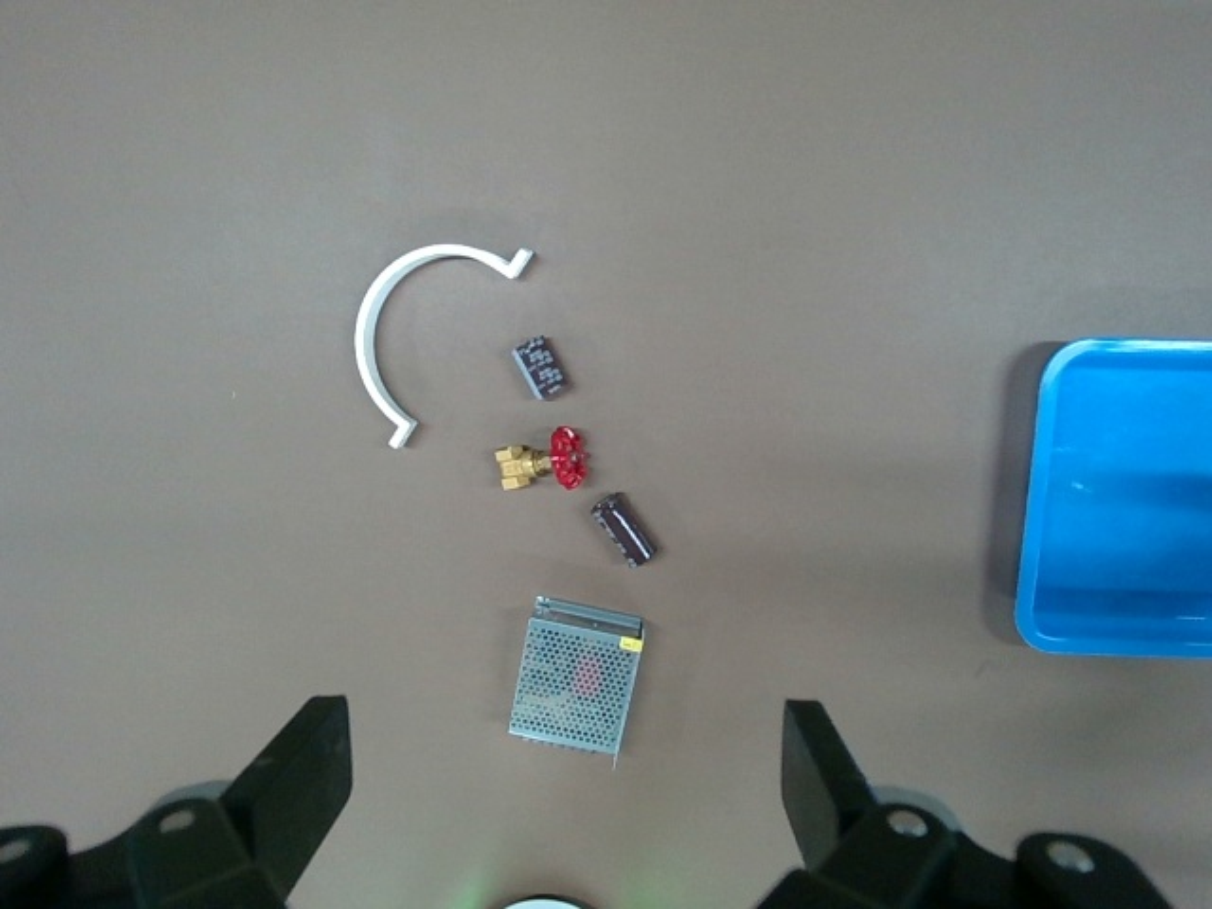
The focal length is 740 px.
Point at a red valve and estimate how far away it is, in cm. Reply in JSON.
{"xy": [570, 459], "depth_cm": 59.5}
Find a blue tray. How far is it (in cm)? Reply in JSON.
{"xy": [1118, 534], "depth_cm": 62.7}
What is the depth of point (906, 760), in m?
0.669
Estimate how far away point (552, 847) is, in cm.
69.6
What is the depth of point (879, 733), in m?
0.666
